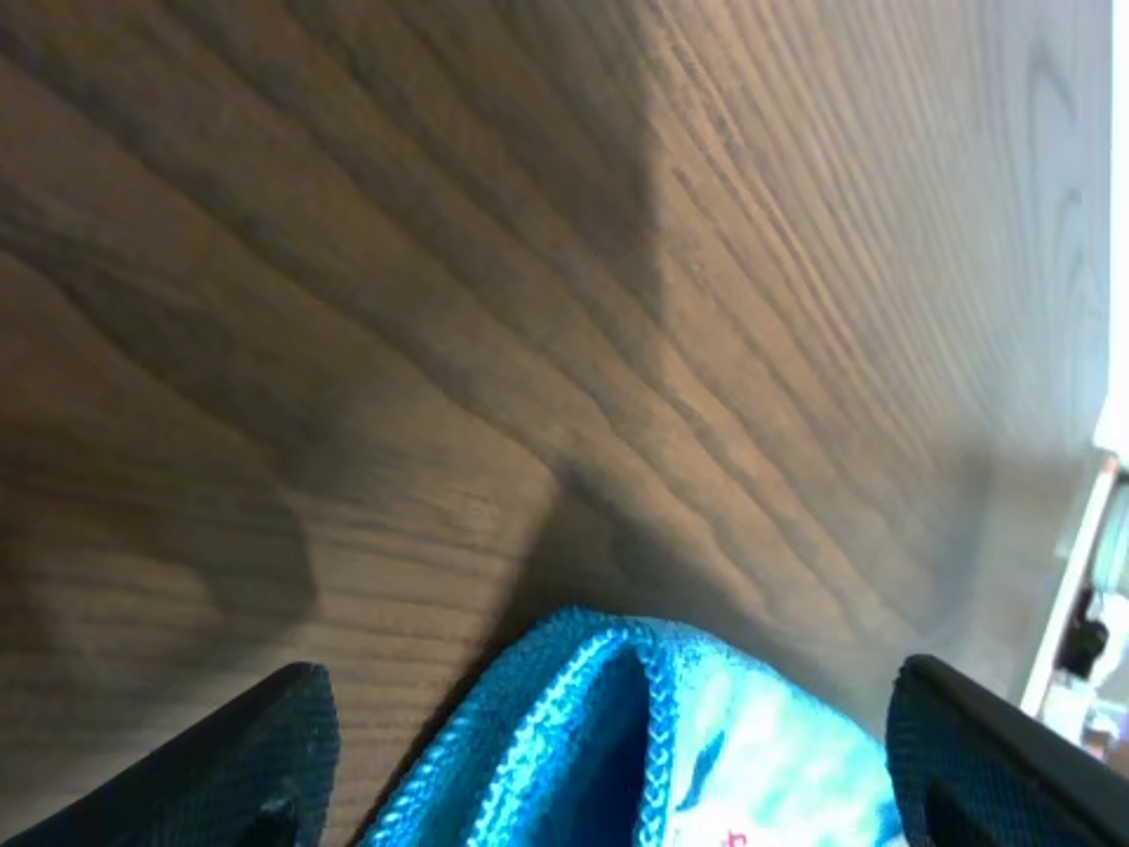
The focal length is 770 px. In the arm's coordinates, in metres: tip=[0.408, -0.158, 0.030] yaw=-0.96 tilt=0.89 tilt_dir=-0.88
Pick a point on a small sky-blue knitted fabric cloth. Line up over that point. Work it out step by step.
Small sky-blue knitted fabric cloth: pixel (610, 692)
Going straight down, the gripper lands at: (384, 572)
Error right in the picture ≈ 0.027 m
Error up in the picture ≈ -0.028 m
Picture right, in the arm's axes = (cos(yaw), sin(yaw)) = (cos(-0.96), sin(-0.96)) = (0.574, -0.819)
Picture up, in the arm's axes = (-sin(yaw), cos(yaw)) = (0.819, 0.574)
Move = error right × picture right + error up × picture up = 0.027 × (0.574, -0.819) + (-0.028) × (0.819, 0.574) = (-0.007, -0.038) m
Target = tip + move = (0.408, -0.158) + (-0.007, -0.038) = (0.401, -0.196) m
Length of the move = √((-0.007)² + (-0.038)²) = 0.039 m
Already lined up (within 0.02 m)? 0.039 ≥ 0.02, so no
